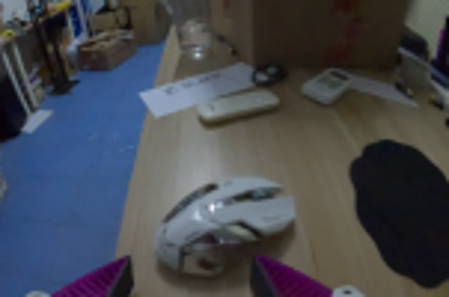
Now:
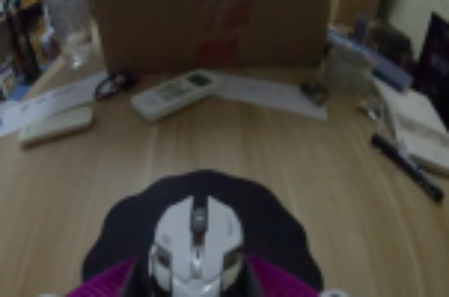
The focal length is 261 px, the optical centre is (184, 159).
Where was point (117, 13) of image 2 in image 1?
[272, 10]
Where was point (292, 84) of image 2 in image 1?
[389, 82]
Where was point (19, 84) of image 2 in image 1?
[48, 95]
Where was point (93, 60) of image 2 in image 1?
[213, 55]
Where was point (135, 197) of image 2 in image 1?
[359, 158]
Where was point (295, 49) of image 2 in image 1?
[383, 55]
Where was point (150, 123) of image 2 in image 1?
[325, 106]
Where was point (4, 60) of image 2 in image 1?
[31, 70]
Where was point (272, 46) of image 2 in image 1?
[370, 52]
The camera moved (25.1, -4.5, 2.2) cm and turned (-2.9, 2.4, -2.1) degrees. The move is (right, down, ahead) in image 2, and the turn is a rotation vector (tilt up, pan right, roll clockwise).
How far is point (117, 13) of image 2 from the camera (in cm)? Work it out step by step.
Match in image 1: (272, 10)
Lens distortion: too large to triangulate
Depth: about 34.9 cm
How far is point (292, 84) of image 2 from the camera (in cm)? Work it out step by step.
Match in image 1: (389, 82)
Lens distortion: too large to triangulate
Depth: about 40.0 cm
